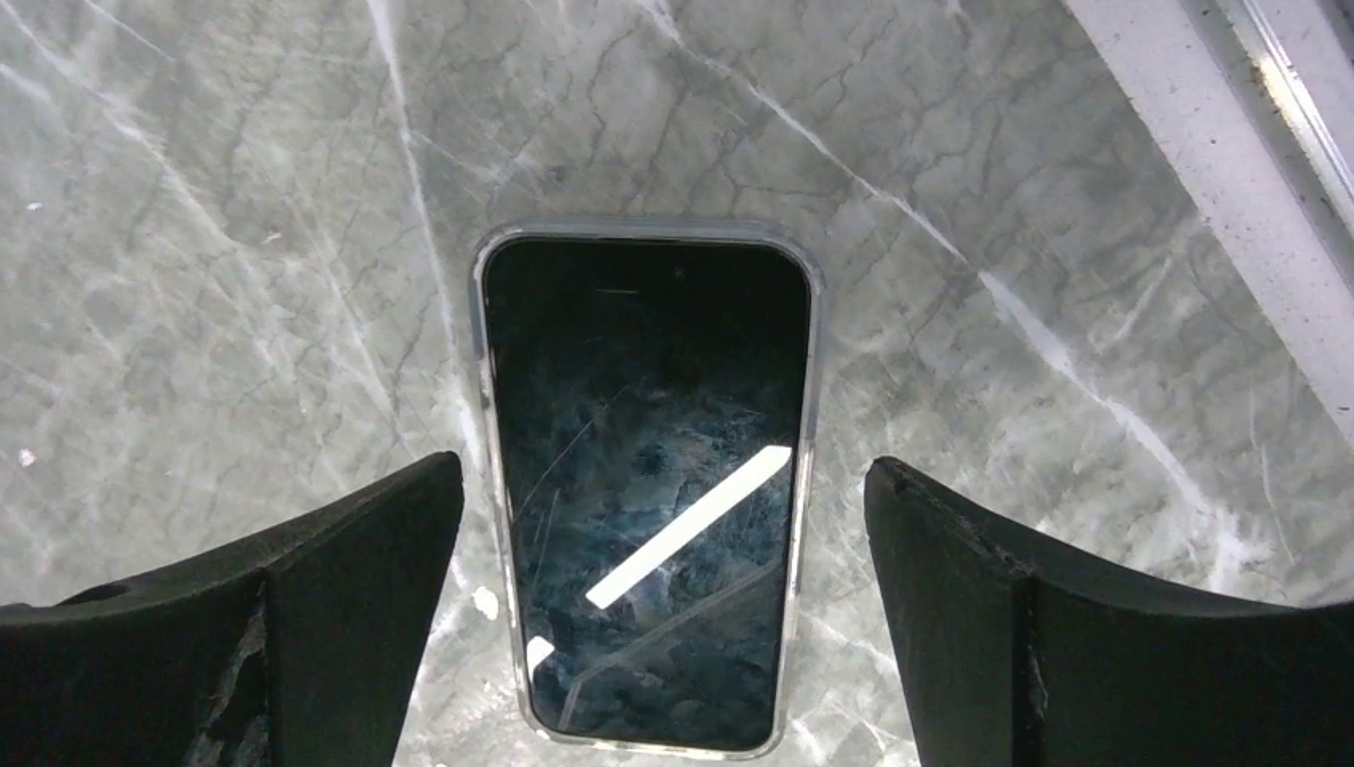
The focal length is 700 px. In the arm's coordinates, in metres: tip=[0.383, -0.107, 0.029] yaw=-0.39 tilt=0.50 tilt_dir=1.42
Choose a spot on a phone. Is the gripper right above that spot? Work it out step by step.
Phone: at (645, 320)
Spot straight below the gripper: (671, 441)
Error right in the image: about -0.005 m
Error up in the image: about 0.030 m
Image right, in the arm's axes = (cos(yaw), sin(yaw)) = (cos(-0.39), sin(-0.39)) = (0.925, -0.380)
Image up, in the arm's axes = (-sin(yaw), cos(yaw)) = (0.380, 0.925)
Move = error right * image right + error up * image up = -0.005 * (0.925, -0.380) + 0.030 * (0.380, 0.925) = (0.007, 0.030) m
Goal = tip + move = (0.383, -0.107) + (0.007, 0.030) = (0.390, -0.077) m
Length of the move = sqrt(0.007^2 + 0.030^2) = 0.031 m
Lined up (within 0.02 m)? 0.031 >= 0.02, so no
